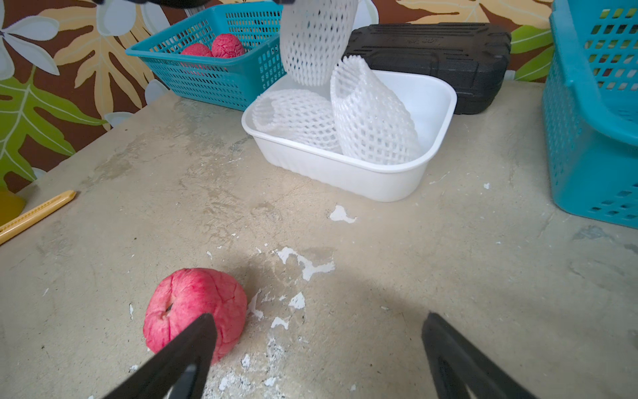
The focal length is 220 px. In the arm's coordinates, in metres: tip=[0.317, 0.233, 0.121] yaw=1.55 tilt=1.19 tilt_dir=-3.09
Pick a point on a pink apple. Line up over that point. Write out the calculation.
Pink apple: at (196, 291)
Going straight down, the gripper lands at: (341, 365)
Offset right in the picture: about -0.097 m
Offset up in the picture: about 0.034 m
Picture right, in the arm's axes = (cos(yaw), sin(yaw)) = (cos(1.55), sin(1.55)) = (0.021, 1.000)
Picture up, in the arm's axes = (-sin(yaw), cos(yaw)) = (-1.000, 0.021)
Move = offset right * picture right + offset up * picture up = -0.097 * (0.021, 1.000) + 0.034 * (-1.000, 0.021) = (-0.036, -0.096) m
Goal = tip + move = (0.317, 0.233) + (-0.036, -0.096) = (0.281, 0.137) m
Distance to move = sqrt((-0.036)^2 + (-0.096)^2) = 0.103 m
Lined up already (within 0.02 m)? 0.103 >= 0.02, so no
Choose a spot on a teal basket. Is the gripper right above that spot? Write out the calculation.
Teal basket: at (227, 82)
Going straight down, the gripper lands at: (341, 365)
Offset right in the picture: about -0.161 m
Offset up in the picture: about 0.353 m
Picture right, in the arm's axes = (cos(yaw), sin(yaw)) = (cos(1.55), sin(1.55)) = (0.021, 1.000)
Picture up, in the arm's axes = (-sin(yaw), cos(yaw)) = (-1.000, 0.021)
Move = offset right * picture right + offset up * picture up = -0.161 * (0.021, 1.000) + 0.353 * (-1.000, 0.021) = (-0.356, -0.154) m
Goal = tip + move = (0.317, 0.233) + (-0.356, -0.154) = (-0.039, 0.079) m
Distance to move = sqrt((-0.356)^2 + (-0.154)^2) = 0.388 m
Lined up (within 0.02 m)? 0.388 >= 0.02, so no
